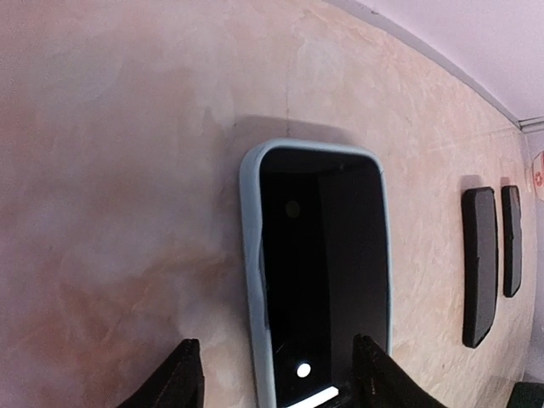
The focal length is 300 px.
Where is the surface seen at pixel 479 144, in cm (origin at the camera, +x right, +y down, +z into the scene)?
(22.8, -6.6, 27.3)

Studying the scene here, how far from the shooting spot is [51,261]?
7.6cm

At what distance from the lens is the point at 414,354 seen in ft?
0.568

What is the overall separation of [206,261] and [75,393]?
7.0cm

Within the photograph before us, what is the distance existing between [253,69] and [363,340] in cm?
11.5

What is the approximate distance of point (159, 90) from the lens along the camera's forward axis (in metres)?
0.099

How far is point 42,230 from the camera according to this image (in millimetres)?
75

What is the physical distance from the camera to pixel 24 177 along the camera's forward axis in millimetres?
72

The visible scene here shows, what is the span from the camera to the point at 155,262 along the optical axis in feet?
0.310

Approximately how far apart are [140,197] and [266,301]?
5.6cm

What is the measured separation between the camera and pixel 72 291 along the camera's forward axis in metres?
0.078

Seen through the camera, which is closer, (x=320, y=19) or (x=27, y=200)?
(x=27, y=200)

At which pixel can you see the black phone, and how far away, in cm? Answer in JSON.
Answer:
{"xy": [327, 280], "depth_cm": 11.8}

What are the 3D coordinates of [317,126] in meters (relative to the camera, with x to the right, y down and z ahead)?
(0.021, -0.037, 0.138)

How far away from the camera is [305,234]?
0.115 m

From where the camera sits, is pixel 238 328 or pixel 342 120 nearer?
pixel 238 328

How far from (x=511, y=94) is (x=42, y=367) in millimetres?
627

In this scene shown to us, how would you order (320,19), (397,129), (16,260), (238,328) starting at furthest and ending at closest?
(397,129)
(320,19)
(238,328)
(16,260)
